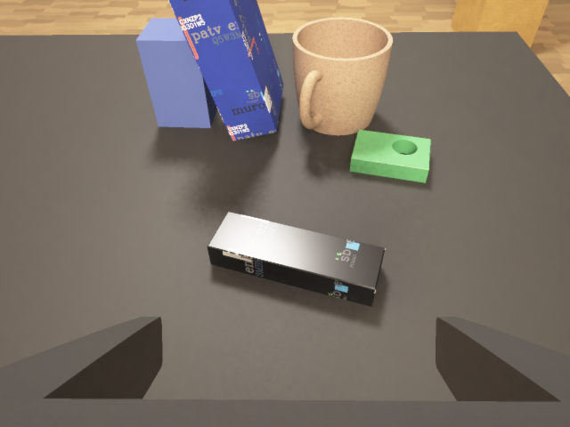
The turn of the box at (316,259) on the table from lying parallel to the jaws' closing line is 18 degrees.
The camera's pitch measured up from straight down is 45 degrees.
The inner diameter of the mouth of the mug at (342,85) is 8.3 cm.
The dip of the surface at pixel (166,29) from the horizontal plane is 0 degrees.
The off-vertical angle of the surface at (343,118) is 9 degrees.
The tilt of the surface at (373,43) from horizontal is 89 degrees.
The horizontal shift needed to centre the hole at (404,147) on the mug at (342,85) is 9.4 cm.
